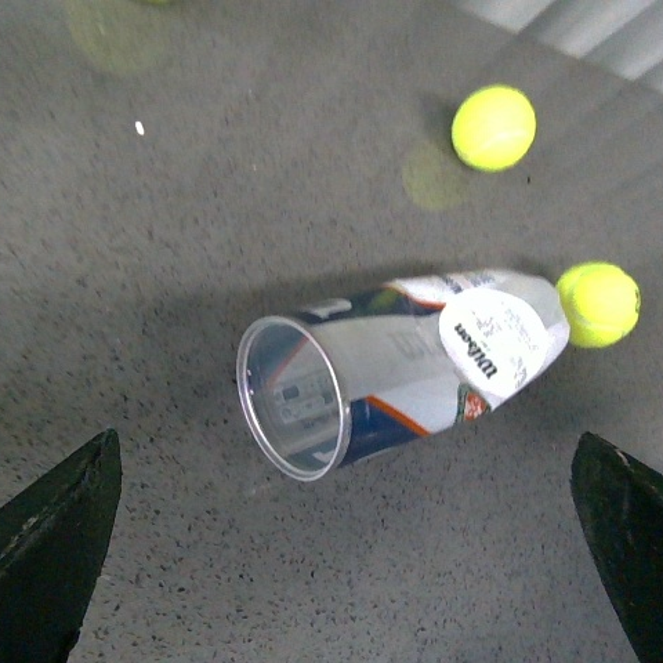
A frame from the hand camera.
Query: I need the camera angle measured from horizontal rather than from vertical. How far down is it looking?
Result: approximately 48°
